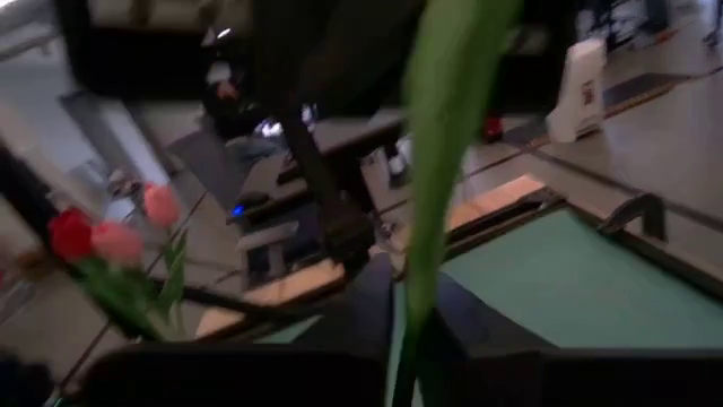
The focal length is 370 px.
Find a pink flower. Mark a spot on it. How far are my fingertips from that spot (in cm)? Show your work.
Where the fingertips would meet: pixel (399, 267), depth ≈ 10.9 cm
Pink flower: pixel (116, 241), depth ≈ 34.4 cm
Ahead = object depth - fingertip depth = 34.4 - 10.9 = 23.5 cm
Right of the fingertips ≈ -24.4 cm
Down from the fingertips ≈ 1.6 cm
Straight-line distance = √(ahead² + right² + down²) = √(23.5² + (-24.4)² + 1.6²) = 33.9 cm
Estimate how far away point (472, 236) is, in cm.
64.9
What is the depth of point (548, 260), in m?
0.539
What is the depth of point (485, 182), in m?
2.695
